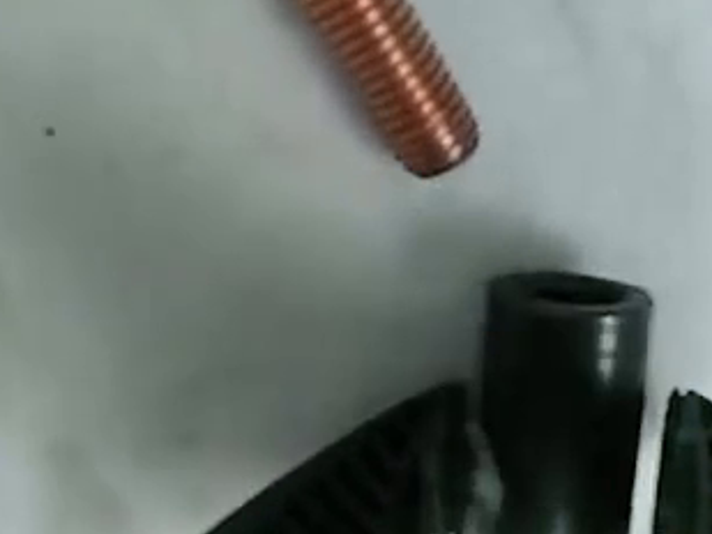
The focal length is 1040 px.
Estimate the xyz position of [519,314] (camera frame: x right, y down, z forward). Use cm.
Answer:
(1.9, 0.5, 11.8)

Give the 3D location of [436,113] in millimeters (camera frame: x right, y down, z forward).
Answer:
(9, -17, 118)

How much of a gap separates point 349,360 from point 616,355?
3.5cm

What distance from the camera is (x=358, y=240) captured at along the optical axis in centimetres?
12.8

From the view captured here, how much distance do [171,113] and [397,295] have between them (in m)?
0.034

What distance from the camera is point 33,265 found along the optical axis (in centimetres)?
12.6

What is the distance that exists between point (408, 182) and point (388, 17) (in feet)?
0.071

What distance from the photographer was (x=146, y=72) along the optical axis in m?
0.122

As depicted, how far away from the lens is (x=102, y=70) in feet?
0.398

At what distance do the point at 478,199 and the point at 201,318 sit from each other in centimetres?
3.6

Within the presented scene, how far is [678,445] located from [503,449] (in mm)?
21

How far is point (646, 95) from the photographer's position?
0.404ft

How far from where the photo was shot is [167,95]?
12.3 centimetres

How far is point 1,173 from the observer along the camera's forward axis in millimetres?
123

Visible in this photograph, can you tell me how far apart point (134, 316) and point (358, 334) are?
0.026 m

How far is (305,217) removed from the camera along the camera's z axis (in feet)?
0.418

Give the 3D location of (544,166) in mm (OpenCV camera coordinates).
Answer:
(23, -12, 126)

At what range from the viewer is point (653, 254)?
0.423 feet
